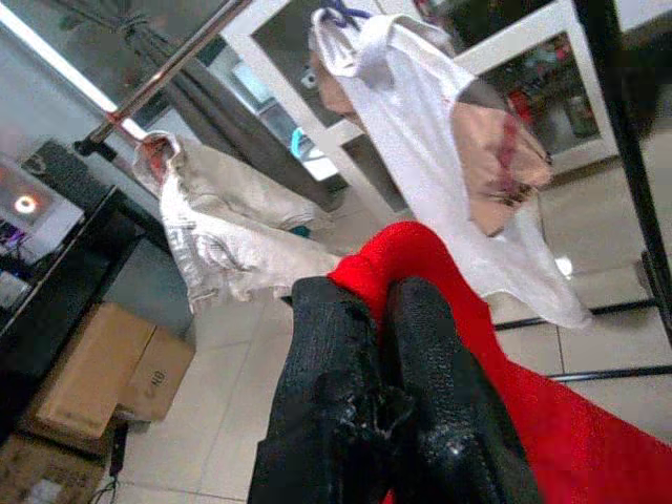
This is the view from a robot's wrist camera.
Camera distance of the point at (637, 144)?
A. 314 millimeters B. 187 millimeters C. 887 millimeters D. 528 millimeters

D

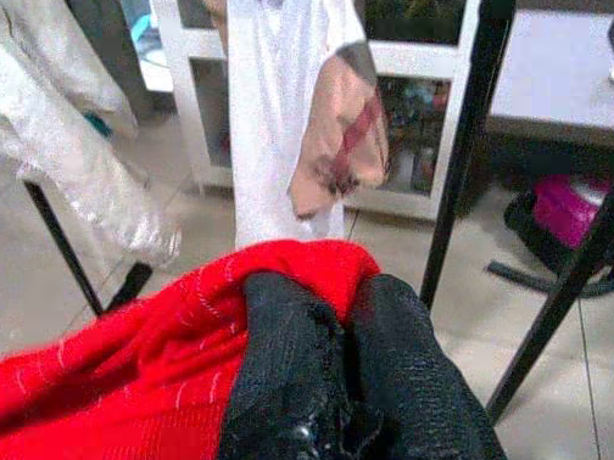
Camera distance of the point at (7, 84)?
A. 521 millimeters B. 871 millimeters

A

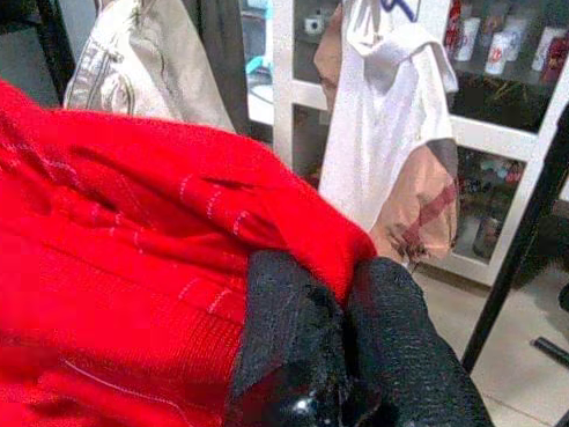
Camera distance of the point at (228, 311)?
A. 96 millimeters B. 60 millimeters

A

